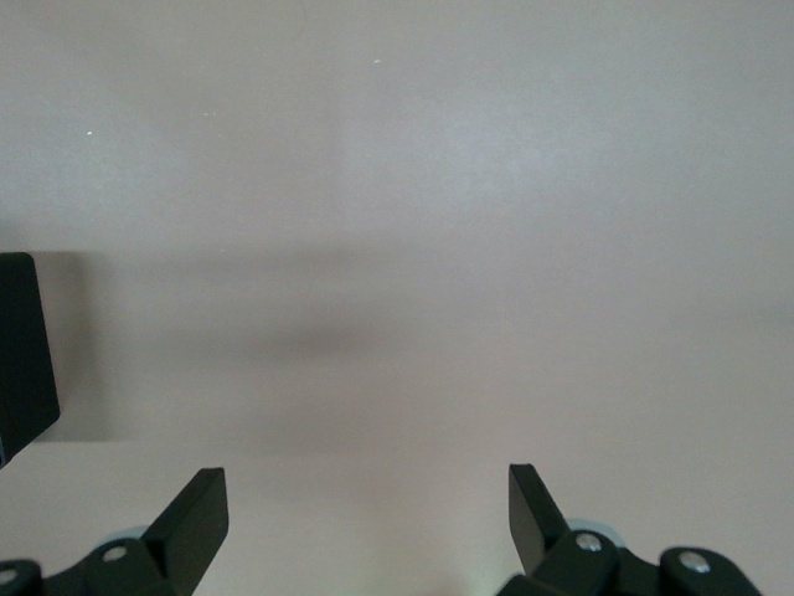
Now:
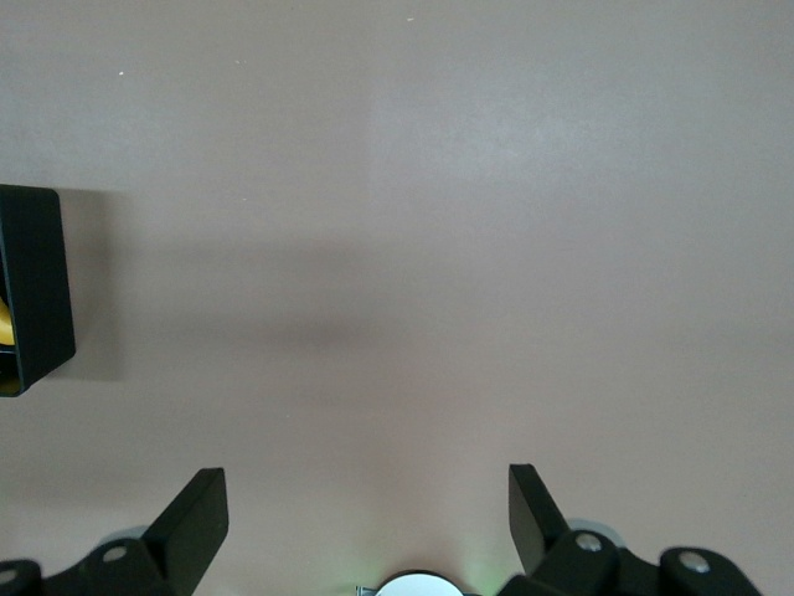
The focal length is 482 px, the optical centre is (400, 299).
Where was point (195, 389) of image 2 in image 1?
[186, 440]
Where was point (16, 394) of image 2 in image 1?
[3, 464]
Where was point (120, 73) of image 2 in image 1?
[89, 133]
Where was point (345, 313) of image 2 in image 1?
[331, 353]
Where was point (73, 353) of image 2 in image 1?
[58, 414]
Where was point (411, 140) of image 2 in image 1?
[383, 178]
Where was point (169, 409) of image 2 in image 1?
[161, 462]
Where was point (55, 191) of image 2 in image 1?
[29, 254]
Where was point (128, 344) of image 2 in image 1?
[115, 400]
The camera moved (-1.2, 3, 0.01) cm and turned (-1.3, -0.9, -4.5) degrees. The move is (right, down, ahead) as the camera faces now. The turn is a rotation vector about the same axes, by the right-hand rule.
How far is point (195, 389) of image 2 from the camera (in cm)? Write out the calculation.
Match in image 1: (186, 440)
Lens distortion: small
Corrected for the turn = (186, 440) rotated by (1.3, 0.9, 4.5) degrees = (186, 411)
Disparity in y = 411 - 389 = 22 px
Pixels from centre = 411 - 299 = 112 px
Depth = (focal length · move down - pixels from centre · move ahead) / disparity = (482 · 3 - 112 · 0.01) / 22 = (1446 - 1.12) / 22 = 1444.88 / 22 = 65.7 cm
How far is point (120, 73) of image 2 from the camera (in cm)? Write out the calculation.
Match in image 1: (89, 133)
Lens distortion: small
Corrected for the turn = (89, 133) rotated by (1.3, 0.9, 4.5) degrees = (111, 99)
Disparity in y = 99 - 73 = 26 px
Pixels from centre = 99 - 299 = -200 px
Depth = (focal length · move down - pixels from centre · move ahead) / disparity = (482 · 3 - (-200) · 0.01) / 26 = (1446 - (-2)) / 26 = 1448 / 26 = 55.7 cm
